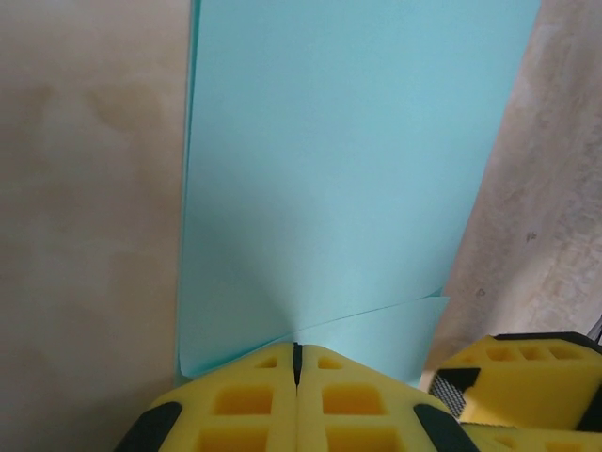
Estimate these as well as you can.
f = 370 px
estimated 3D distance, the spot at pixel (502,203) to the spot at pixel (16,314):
7 inches
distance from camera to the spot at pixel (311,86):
3 inches
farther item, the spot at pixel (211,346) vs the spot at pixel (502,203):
the spot at pixel (502,203)
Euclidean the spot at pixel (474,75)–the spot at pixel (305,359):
4 inches
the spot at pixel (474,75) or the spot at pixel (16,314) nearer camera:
the spot at pixel (16,314)
